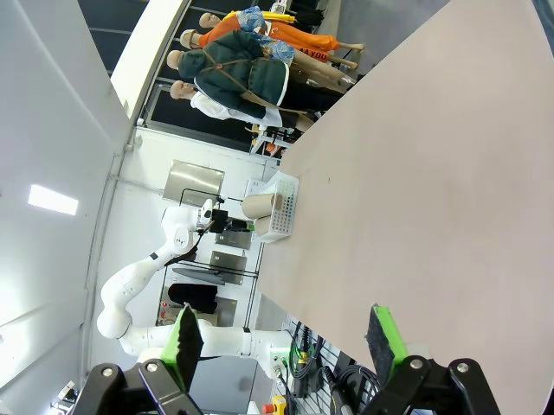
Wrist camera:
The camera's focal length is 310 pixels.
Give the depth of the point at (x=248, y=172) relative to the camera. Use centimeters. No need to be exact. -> I'd say 456 centimeters.
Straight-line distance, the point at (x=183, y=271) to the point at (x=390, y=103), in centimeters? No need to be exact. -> Roughly 404 centimeters in a straight line.
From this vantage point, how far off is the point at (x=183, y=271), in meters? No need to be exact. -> 4.16 meters or so.
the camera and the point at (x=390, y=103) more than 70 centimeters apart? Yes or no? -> no
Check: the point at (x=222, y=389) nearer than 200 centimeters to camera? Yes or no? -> no
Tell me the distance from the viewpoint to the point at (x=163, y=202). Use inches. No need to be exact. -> 167 inches from the camera.
